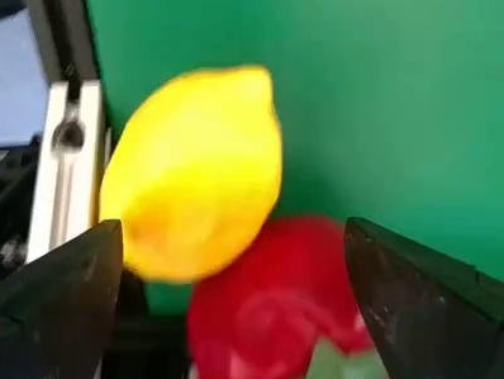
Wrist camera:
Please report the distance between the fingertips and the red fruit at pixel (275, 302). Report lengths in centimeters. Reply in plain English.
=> The gap between the jaw tips and the red fruit at pixel (275, 302) is about 2.3 cm.
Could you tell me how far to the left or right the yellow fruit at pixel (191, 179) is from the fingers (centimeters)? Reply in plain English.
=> Centering the tool tip on the yellow fruit at pixel (191, 179) calls for a sideways translation of 1.3 cm to the left.
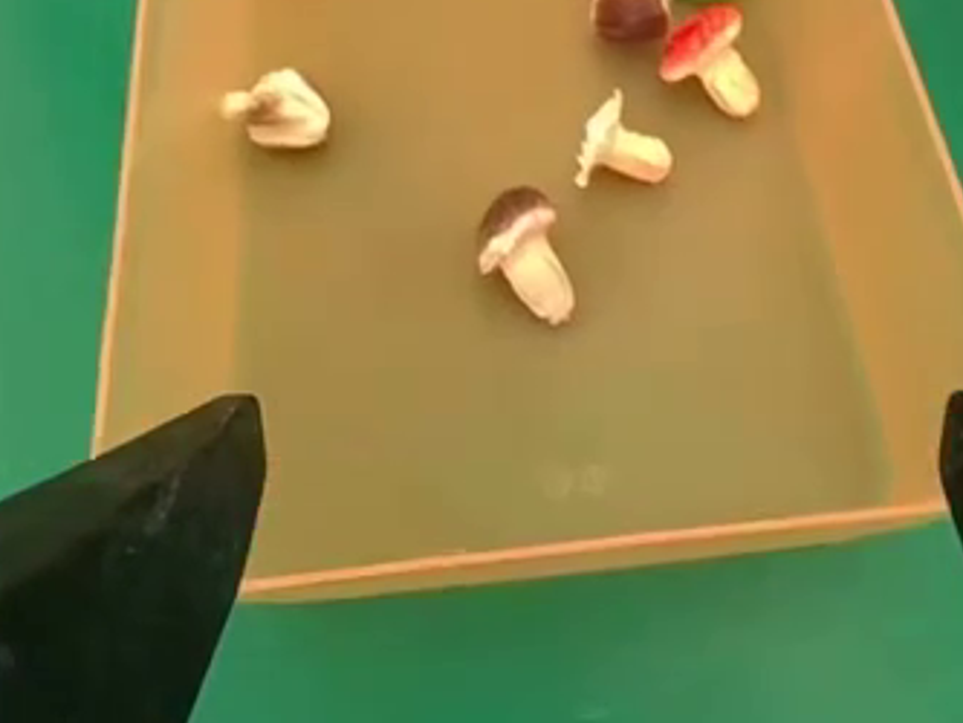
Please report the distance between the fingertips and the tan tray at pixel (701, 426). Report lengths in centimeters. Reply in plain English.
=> The gap between the jaw tips and the tan tray is about 14.3 cm.
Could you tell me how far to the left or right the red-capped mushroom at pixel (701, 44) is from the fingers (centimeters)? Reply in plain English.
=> Centering the tool tip on the red-capped mushroom at pixel (701, 44) calls for a sideways translation of 4.7 cm to the right.
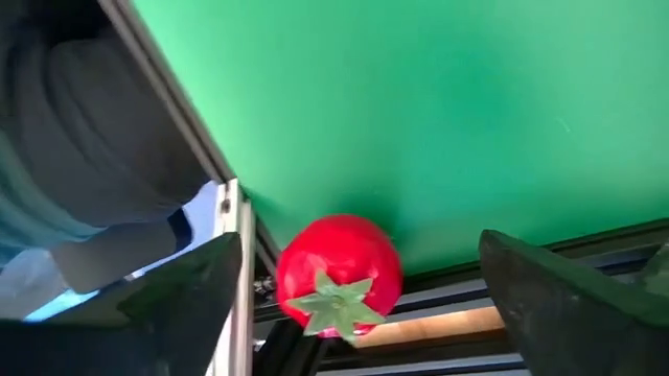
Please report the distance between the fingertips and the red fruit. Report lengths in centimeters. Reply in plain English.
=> The gap between the jaw tips and the red fruit is about 6.5 cm.
